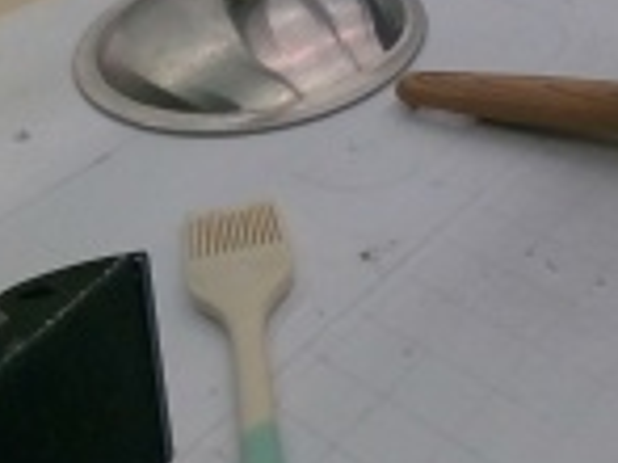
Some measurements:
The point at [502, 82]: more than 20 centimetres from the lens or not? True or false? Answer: true
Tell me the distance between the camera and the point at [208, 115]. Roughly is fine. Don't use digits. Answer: thirty-six centimetres
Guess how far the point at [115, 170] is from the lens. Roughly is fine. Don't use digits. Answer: thirty-five centimetres
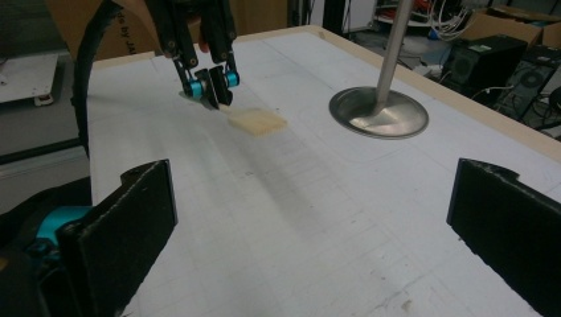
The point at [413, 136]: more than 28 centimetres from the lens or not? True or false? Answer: true
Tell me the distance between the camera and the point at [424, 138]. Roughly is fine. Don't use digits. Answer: thirty-eight centimetres
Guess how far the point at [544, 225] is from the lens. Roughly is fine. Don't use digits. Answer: six centimetres
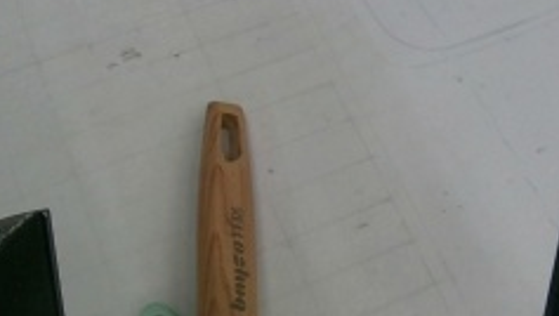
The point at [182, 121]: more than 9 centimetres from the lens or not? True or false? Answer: true
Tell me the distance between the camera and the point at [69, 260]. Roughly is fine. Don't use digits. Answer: nineteen centimetres
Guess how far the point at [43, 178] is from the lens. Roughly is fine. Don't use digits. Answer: twenty centimetres
